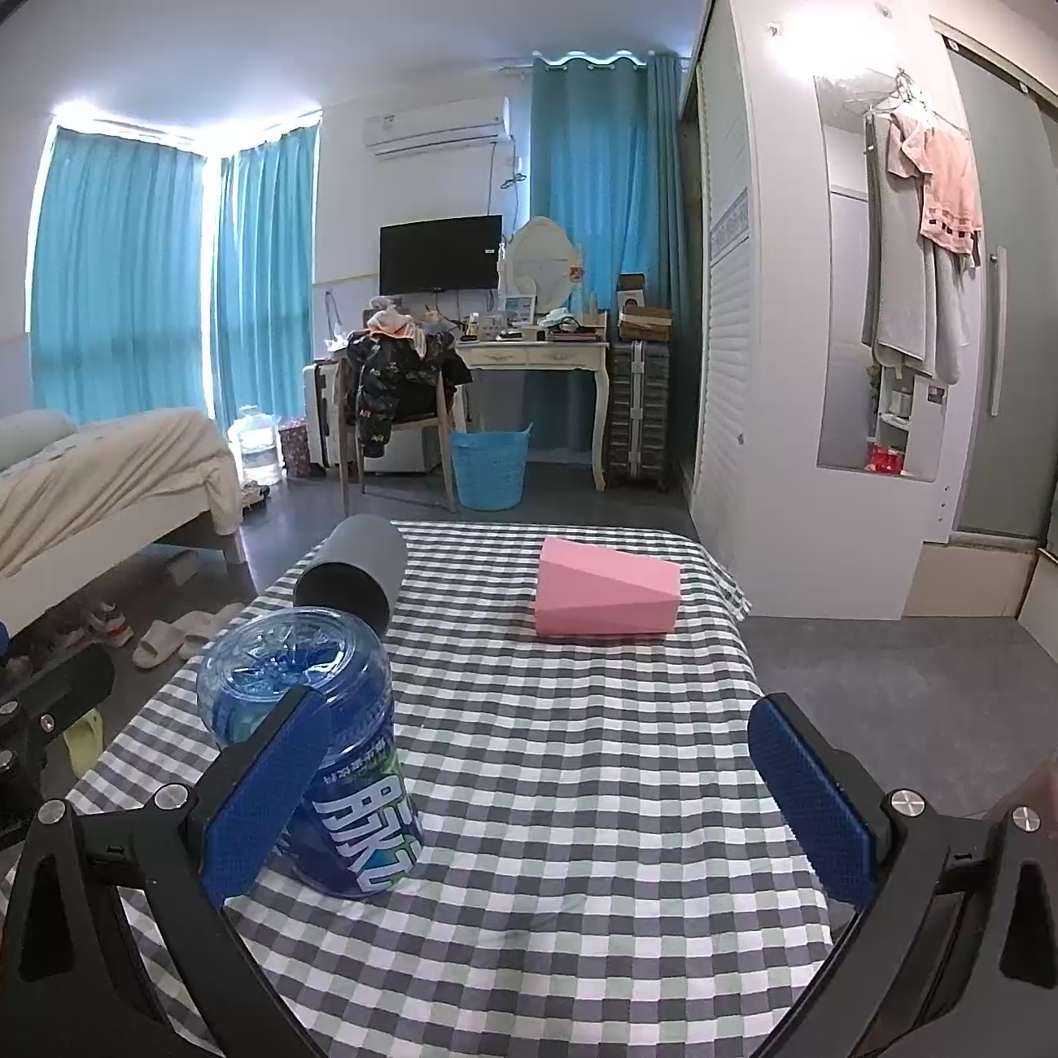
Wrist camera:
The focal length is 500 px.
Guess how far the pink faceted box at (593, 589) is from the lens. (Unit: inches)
Somewhere near 13 in.
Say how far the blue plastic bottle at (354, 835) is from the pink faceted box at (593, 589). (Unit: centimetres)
It comes to 22 cm.
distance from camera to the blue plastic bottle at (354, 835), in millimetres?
The depth is 150 mm.
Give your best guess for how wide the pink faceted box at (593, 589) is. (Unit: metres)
Just about 0.06 m.
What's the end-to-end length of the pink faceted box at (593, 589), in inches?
Best guess, 4 in.
